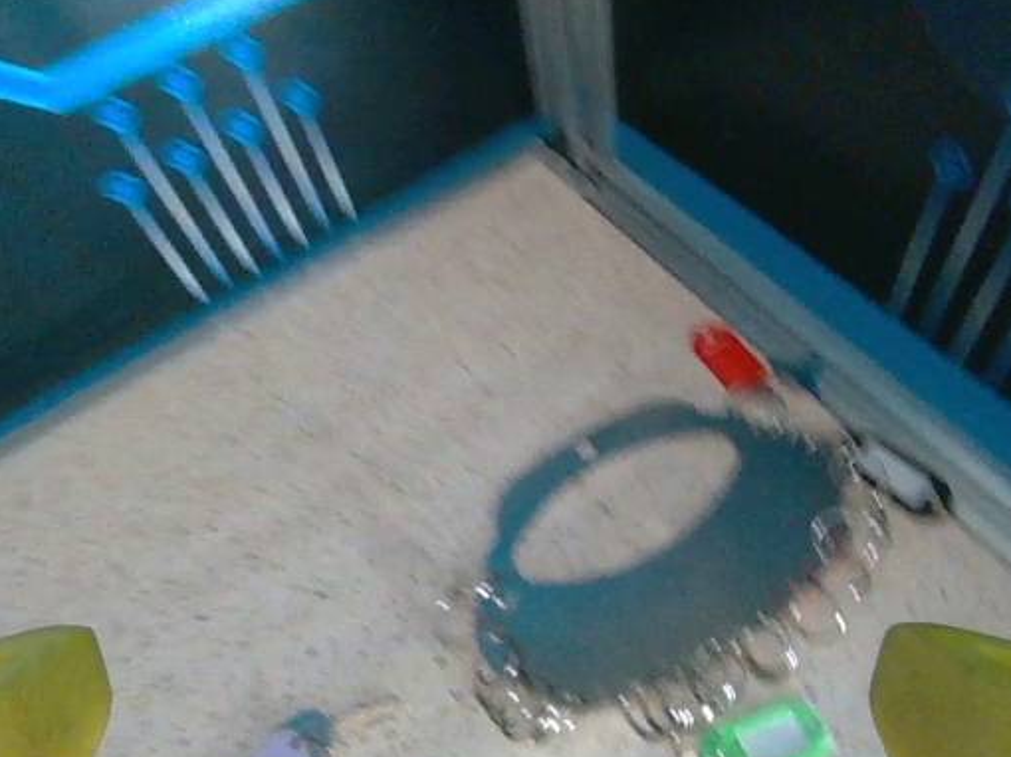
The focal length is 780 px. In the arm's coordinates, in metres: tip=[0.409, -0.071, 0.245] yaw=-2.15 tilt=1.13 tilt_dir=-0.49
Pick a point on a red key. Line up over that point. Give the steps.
Red key: pixel (730, 359)
Where the gripper would land: below the picture
Gap right in the picture: about 0.082 m
Gap up in the picture: about 0.210 m
Picture right, in the arm's axes = (cos(yaw), sin(yaw)) = (cos(-2.15), sin(-2.15)) = (-0.547, -0.837)
Picture up, in the arm's axes = (-sin(yaw), cos(yaw)) = (0.837, -0.547)
Move = gap right * picture right + gap up * picture up = 0.082 * (-0.547, -0.837) + 0.210 * (0.837, -0.547) = (0.131, -0.184) m
Target = tip + move = (0.409, -0.071) + (0.131, -0.184) = (0.540, -0.255) m
Length of the move = sqrt(0.131^2 + (-0.184)^2) = 0.226 m
Lined up before the move (within 0.02 m)? 0.226 >= 0.02, so no
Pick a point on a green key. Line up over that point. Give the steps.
Green key: pixel (764, 748)
Where the gripper would land: below the picture
Gap right in the picture: about 0.062 m
Gap up in the picture: about 0.036 m
Picture right, in the arm's axes = (cos(yaw), sin(yaw)) = (cos(-2.15), sin(-2.15)) = (-0.547, -0.837)
Picture up, in the arm's axes = (-sin(yaw), cos(yaw)) = (0.837, -0.547)
Move = gap right * picture right + gap up * picture up = 0.062 * (-0.547, -0.837) + 0.036 * (0.837, -0.547) = (-0.004, -0.072) m
Target = tip + move = (0.409, -0.071) + (-0.004, -0.072) = (0.405, -0.143) m
Length of the move = sqrt((-0.004)^2 + (-0.072)^2) = 0.072 m
Lined up before the move (within 0.02 m)? 0.072 >= 0.02, so no
